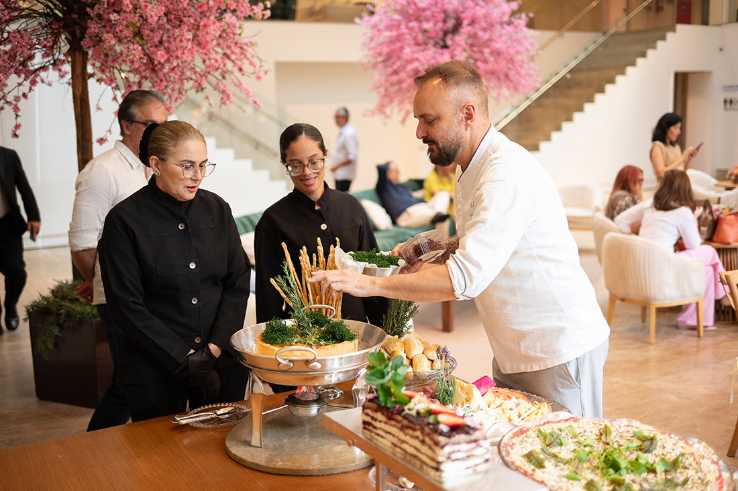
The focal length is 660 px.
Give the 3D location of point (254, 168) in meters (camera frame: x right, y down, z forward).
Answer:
(-1.70, -1.15, 9.86)

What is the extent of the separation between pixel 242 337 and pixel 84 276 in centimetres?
174

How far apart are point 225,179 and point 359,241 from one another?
730 centimetres

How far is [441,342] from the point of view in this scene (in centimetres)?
527

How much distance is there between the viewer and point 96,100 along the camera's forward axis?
8.56 m

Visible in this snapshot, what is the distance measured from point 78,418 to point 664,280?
4203mm

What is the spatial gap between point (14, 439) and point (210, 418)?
95.2 inches

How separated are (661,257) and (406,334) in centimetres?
355

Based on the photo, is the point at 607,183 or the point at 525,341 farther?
the point at 607,183

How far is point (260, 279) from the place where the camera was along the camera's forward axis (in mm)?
2521

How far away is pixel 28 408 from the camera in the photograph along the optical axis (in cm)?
418

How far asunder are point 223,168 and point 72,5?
627 centimetres

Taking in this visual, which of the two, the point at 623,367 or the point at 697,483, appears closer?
the point at 697,483

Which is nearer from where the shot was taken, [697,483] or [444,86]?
[697,483]

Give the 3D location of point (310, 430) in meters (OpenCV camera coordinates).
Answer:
(-0.16, 0.50, 1.78)

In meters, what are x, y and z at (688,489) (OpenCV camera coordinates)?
(0.58, 0.45, 1.21)

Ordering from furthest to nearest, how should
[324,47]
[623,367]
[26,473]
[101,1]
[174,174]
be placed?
[324,47] → [623,367] → [101,1] → [174,174] → [26,473]

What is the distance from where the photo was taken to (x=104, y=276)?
2.10 m

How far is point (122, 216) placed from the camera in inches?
81.7

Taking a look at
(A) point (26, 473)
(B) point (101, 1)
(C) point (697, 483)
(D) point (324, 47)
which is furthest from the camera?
(D) point (324, 47)

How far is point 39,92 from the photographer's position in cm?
879

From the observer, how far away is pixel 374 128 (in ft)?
44.1

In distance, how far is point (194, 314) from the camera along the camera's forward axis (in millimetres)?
2172
